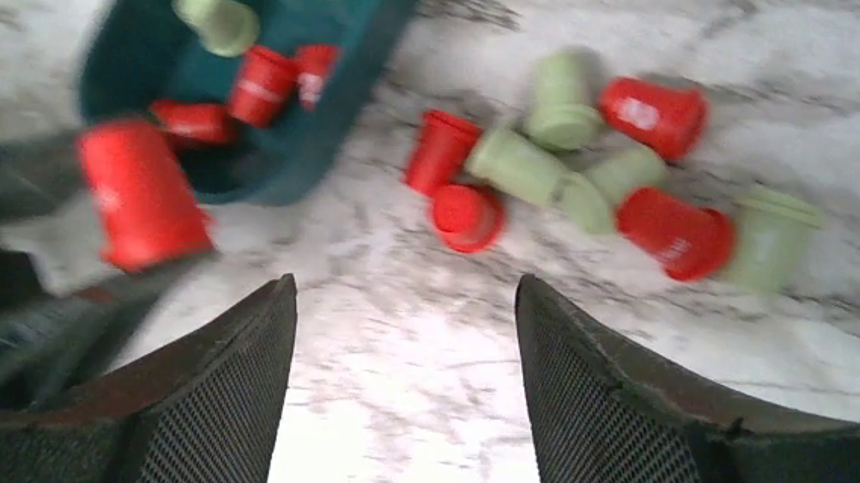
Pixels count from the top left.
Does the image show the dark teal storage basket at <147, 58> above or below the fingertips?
above
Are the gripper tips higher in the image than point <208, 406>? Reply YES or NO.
YES
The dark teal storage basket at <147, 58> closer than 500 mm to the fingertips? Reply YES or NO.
YES
